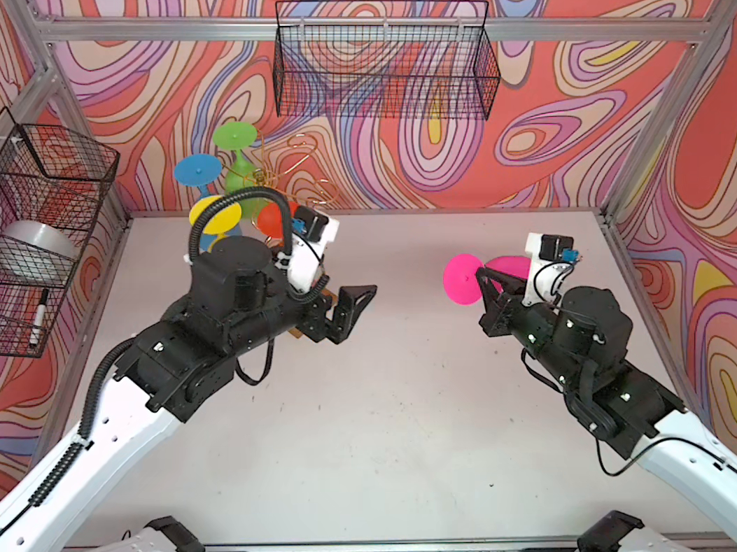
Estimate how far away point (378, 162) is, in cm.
118.4
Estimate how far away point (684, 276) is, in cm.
102.0
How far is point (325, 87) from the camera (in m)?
1.045
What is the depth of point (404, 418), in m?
0.906
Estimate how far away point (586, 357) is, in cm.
55.5
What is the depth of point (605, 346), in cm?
52.0
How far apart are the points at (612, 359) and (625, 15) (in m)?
0.720
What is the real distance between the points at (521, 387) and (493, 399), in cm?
5.8
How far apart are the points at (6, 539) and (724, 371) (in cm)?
106.8
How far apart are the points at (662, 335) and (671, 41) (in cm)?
58.3
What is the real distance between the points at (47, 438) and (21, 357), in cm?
30.8
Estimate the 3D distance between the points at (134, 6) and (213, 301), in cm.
70.7
